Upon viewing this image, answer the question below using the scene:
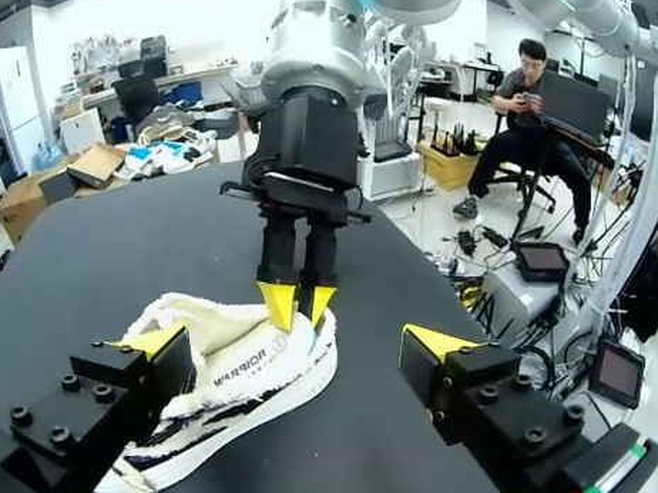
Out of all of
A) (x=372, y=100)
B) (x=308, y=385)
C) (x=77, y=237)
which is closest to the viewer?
(x=308, y=385)

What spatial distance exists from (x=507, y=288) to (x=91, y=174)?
1.686 m

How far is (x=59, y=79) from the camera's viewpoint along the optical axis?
2.519 meters

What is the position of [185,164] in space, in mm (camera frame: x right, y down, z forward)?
(-598, -340, 1128)

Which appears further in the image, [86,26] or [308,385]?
[86,26]

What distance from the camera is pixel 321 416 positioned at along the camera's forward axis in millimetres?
213

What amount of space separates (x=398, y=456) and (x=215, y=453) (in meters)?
0.137

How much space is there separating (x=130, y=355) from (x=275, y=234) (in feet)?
0.531

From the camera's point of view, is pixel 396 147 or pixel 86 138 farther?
pixel 86 138

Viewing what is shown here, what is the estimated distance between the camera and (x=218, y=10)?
10.216ft

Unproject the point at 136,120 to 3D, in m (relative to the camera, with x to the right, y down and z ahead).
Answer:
(-2.152, -1.402, 2.661)

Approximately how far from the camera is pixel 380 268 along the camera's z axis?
34.8 cm

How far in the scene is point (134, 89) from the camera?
7.691 feet

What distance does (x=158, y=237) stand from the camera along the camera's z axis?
0.390 m

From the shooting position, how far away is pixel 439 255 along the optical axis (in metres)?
1.492

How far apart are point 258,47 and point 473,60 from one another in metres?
4.103

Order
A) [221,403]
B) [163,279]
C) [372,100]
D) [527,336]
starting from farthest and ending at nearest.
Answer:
[372,100], [527,336], [163,279], [221,403]

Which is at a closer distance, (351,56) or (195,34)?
(351,56)

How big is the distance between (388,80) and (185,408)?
1.929m

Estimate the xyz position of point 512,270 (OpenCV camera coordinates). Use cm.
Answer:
(67.9, 9.8, 96.6)

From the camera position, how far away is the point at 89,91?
2964 mm

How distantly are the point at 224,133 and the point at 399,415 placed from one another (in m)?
1.583

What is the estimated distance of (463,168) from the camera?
1.999m
